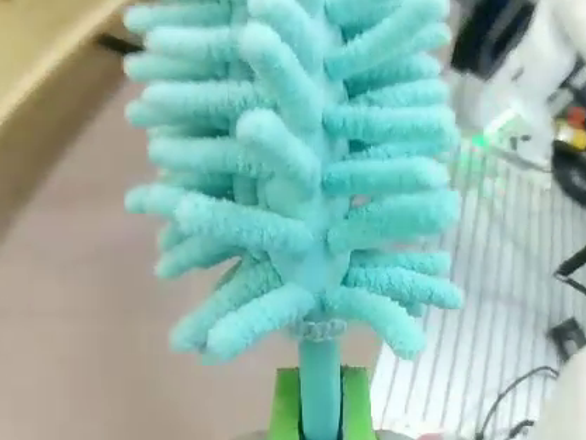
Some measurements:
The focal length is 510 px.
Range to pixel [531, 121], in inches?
Around 37.6 inches.

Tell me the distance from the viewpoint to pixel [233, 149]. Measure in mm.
Around 98 millimeters.

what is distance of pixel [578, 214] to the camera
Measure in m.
Around 0.985 meters.

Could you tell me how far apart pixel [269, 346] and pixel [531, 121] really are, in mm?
Around 761 millimeters.

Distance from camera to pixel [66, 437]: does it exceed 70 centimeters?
No.

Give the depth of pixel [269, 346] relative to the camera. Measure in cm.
Around 50.7 centimeters.

